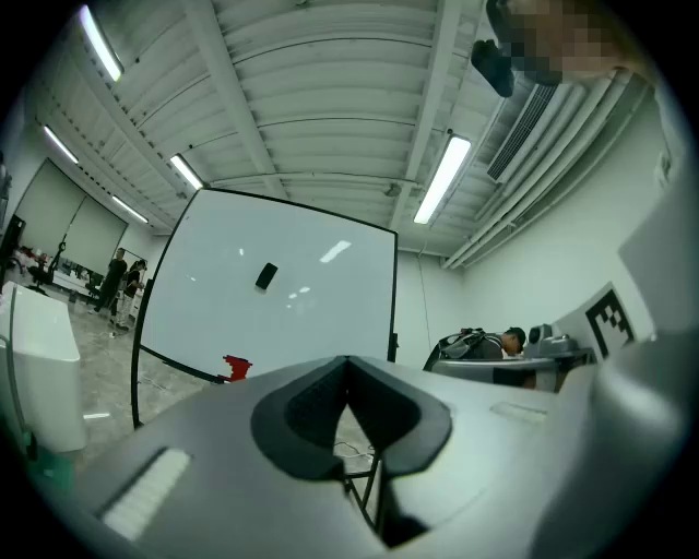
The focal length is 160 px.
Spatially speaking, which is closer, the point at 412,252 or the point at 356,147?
the point at 356,147

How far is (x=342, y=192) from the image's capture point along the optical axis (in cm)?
195.2

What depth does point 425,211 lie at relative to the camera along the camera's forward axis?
5.511 feet

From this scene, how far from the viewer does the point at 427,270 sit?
2.70m

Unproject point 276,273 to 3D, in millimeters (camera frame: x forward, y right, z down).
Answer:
(630, -291, -18)

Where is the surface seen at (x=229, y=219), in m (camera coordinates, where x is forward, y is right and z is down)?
(0.626, -0.539, -0.262)

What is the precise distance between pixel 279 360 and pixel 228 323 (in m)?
0.24

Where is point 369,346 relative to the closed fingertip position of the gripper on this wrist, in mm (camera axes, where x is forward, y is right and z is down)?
(544, 77, 233)

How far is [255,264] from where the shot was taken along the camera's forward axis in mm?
613

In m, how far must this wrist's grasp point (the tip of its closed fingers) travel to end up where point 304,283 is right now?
0.57

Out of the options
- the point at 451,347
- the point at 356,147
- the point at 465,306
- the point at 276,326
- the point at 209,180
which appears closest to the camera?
the point at 276,326

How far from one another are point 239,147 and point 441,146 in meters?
2.09

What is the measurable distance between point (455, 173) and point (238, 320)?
184.5cm

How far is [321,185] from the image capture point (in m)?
1.86

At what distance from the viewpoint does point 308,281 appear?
0.66 m

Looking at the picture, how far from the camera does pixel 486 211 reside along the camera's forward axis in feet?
5.48

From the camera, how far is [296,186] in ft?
6.26

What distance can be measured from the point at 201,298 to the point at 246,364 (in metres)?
0.31

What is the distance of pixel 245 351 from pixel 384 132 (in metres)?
1.86

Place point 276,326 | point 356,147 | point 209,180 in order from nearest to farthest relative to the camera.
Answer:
1. point 276,326
2. point 356,147
3. point 209,180

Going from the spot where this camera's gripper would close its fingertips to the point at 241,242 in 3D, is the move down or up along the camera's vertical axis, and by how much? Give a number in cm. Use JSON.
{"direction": "up", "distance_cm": 20.2}

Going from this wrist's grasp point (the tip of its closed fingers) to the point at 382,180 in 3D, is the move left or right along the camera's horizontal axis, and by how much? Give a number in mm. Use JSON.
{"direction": "right", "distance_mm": 314}

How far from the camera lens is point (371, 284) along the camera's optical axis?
73.3 centimetres

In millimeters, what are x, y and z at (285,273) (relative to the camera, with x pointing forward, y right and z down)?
(639, -257, -18)

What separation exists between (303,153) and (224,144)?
3.098ft

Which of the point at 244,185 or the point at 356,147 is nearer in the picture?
the point at 356,147

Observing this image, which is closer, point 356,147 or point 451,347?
point 451,347
